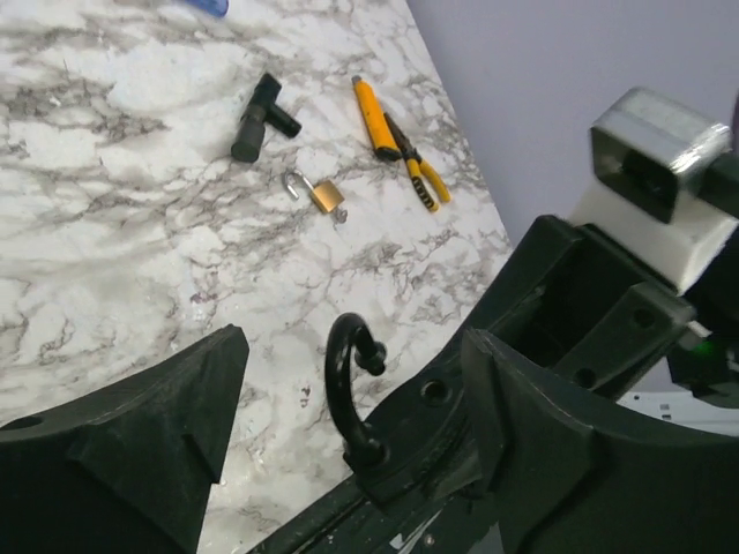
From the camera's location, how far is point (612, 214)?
200 mm

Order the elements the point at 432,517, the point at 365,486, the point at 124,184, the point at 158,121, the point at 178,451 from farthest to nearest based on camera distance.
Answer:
the point at 432,517 > the point at 158,121 > the point at 124,184 > the point at 365,486 > the point at 178,451

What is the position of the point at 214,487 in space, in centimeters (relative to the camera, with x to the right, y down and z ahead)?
(-12.6, 16.2, 35.5)

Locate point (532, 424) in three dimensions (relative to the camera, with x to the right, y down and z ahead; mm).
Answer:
(32, 28, 91)

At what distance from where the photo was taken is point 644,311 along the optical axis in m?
0.174

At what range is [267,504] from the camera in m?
0.379

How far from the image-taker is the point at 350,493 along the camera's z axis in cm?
43.7

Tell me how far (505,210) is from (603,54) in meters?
0.285

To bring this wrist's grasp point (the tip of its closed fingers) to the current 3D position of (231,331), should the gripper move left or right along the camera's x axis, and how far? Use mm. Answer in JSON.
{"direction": "left", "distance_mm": 38}

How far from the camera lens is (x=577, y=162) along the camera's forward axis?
73.9cm

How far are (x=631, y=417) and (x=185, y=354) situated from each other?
0.102 m

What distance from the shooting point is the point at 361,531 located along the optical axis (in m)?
0.432

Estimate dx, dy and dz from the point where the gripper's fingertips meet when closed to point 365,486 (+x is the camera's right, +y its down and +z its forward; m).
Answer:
(0.004, 0.059, 0.023)

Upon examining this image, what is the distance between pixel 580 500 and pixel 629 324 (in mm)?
128

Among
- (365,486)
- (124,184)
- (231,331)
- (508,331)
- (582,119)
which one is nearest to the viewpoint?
(231,331)

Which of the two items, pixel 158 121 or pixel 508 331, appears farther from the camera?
pixel 158 121

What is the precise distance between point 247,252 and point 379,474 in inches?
12.62

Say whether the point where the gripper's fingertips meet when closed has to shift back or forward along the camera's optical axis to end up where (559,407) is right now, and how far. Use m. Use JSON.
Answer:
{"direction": "back", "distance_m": 0.066}

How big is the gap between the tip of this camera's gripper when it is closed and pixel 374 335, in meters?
0.376

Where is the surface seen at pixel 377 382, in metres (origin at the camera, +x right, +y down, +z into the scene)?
(0.004, 0.111, 0.502)

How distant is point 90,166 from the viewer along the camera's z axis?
370 millimetres

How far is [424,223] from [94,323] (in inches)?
17.44

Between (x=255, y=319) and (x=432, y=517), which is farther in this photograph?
(x=432, y=517)

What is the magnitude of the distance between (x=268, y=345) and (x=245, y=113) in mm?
247

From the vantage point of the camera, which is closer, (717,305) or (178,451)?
(178,451)

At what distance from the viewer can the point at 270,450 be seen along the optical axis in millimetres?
396

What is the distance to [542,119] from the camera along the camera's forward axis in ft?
2.500
